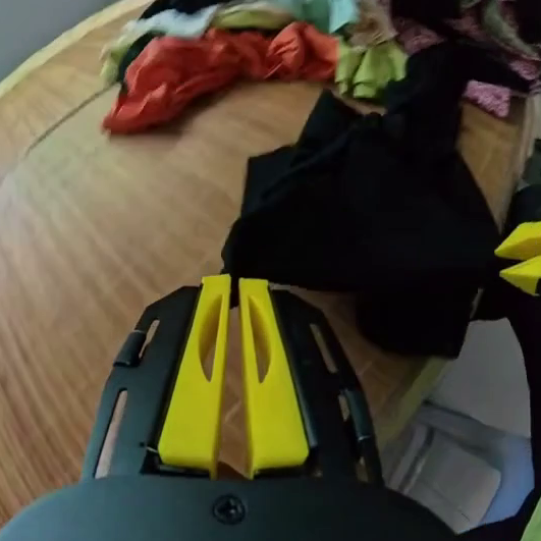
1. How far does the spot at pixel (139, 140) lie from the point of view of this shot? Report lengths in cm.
44.6
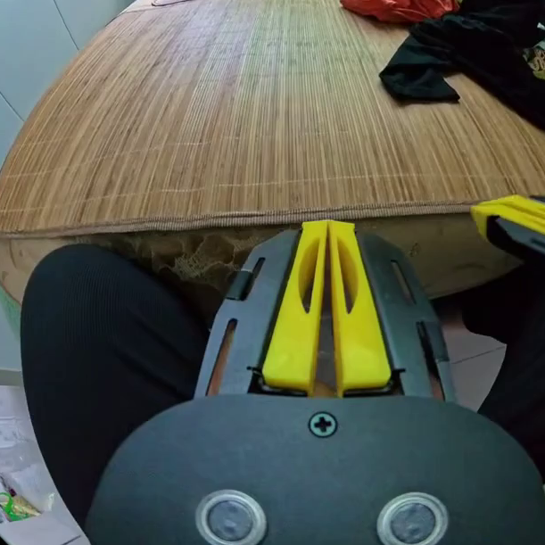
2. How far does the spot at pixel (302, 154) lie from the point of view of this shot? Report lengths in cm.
26.9
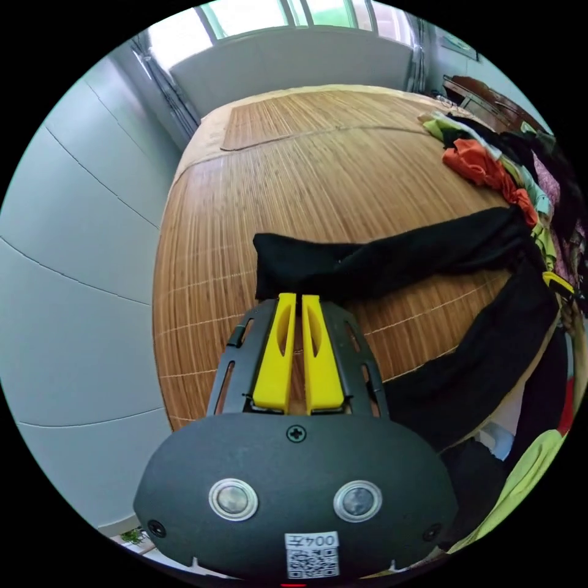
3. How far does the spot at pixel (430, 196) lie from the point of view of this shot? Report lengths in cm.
26.9
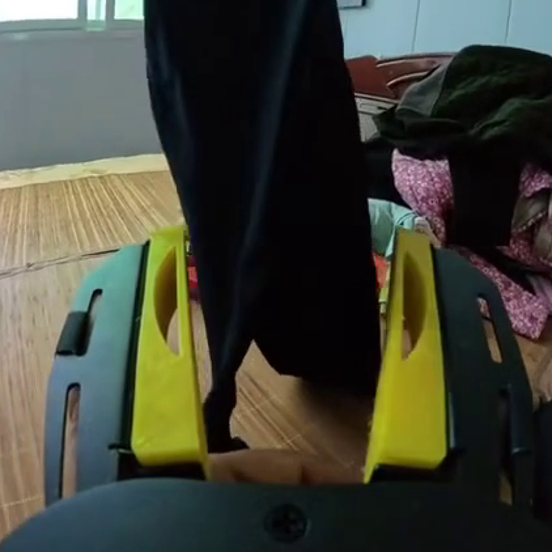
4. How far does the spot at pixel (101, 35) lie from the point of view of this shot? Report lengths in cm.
181.3
